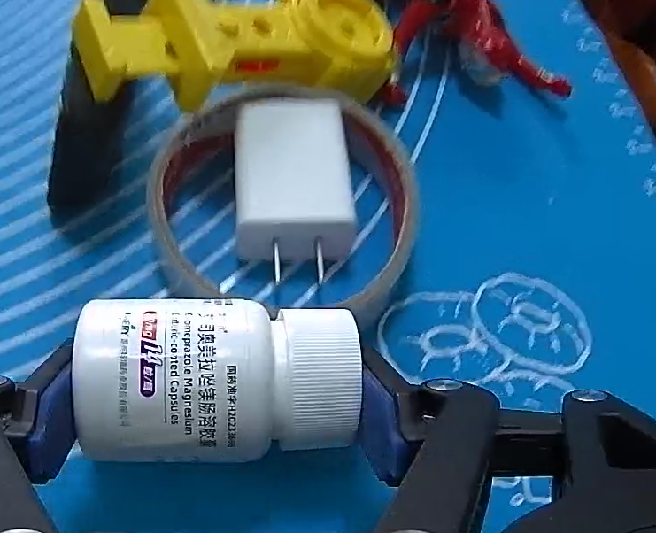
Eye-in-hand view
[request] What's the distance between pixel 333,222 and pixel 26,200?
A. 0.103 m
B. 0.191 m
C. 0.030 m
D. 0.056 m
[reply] A.
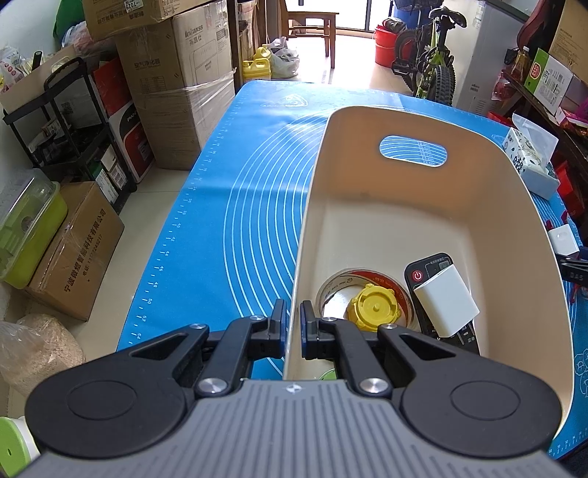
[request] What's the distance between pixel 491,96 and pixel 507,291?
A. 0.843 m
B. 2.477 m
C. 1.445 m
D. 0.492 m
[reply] C.
